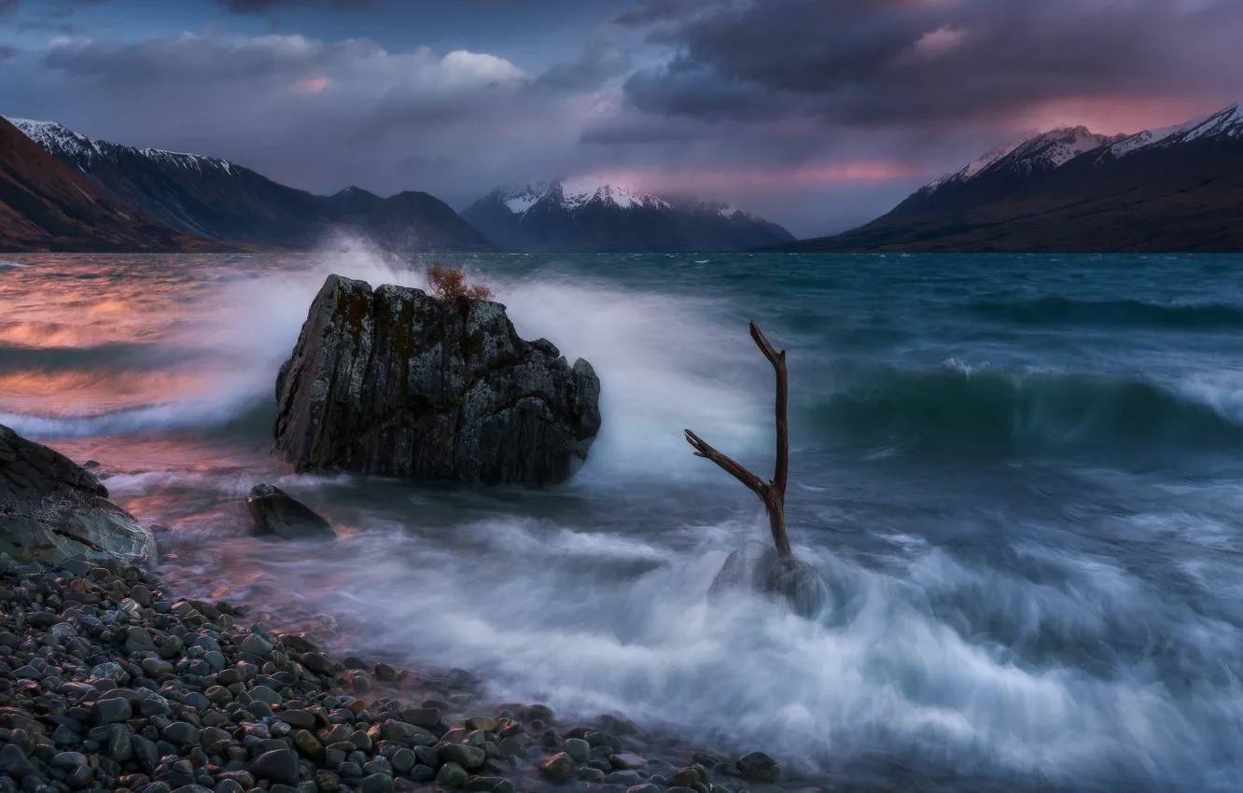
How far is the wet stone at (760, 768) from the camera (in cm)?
621.9
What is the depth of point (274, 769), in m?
5.004
